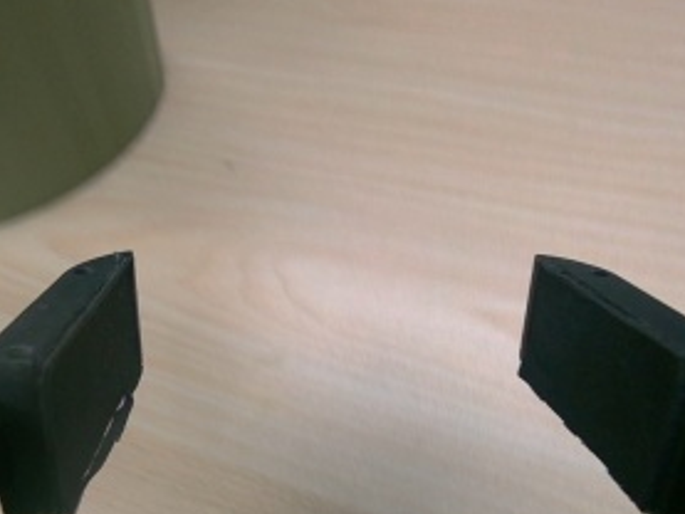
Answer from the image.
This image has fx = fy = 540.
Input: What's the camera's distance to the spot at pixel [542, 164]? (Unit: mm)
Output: 213 mm
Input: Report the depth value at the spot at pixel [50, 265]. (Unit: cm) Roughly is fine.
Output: 18 cm
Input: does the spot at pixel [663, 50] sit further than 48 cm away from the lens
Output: no
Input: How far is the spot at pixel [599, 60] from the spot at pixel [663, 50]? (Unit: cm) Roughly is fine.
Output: 3 cm
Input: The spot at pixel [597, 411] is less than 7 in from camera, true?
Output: yes
